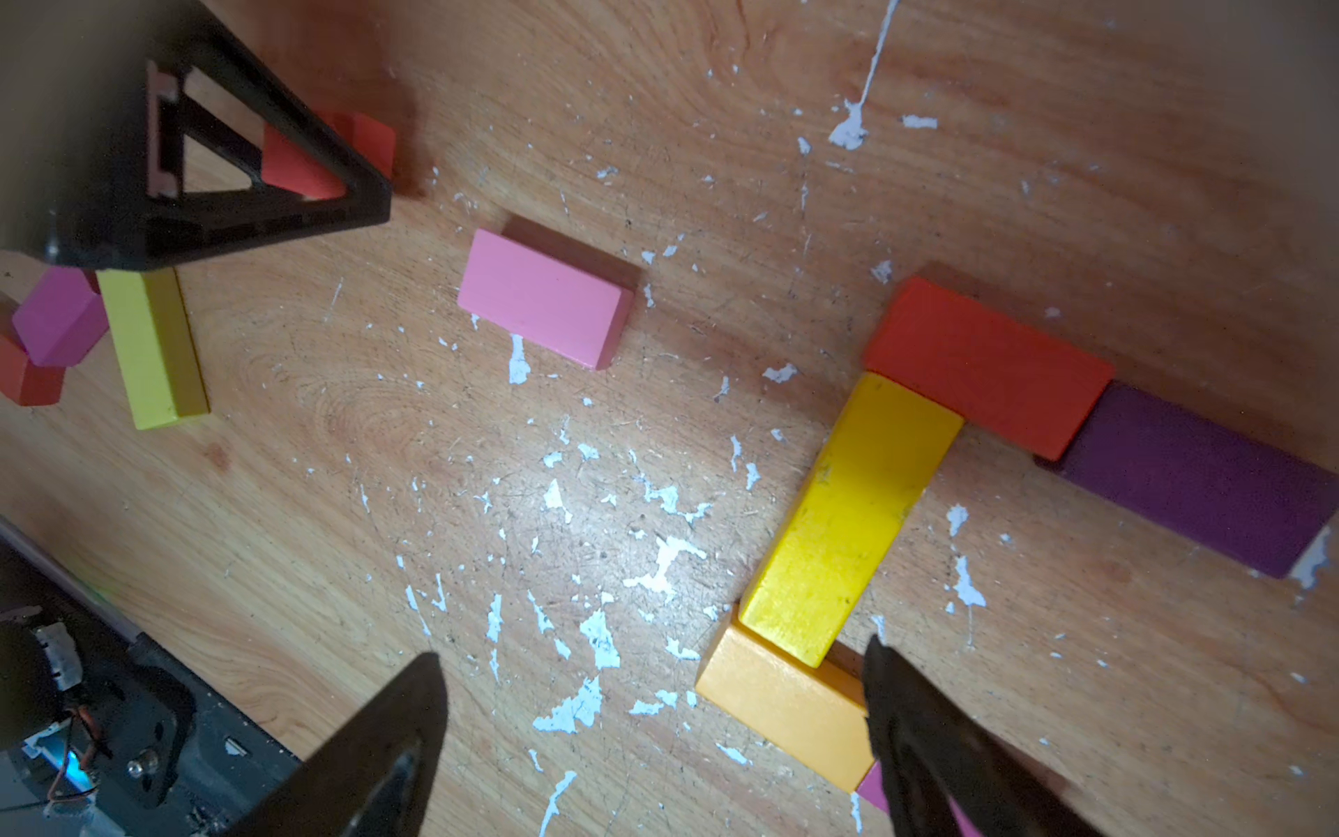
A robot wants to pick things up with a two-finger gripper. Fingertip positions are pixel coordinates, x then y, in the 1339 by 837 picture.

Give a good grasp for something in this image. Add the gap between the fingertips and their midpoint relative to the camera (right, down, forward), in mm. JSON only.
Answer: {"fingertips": [[531, 367], [574, 231]], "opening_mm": 51, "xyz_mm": [-39, -38, 179]}

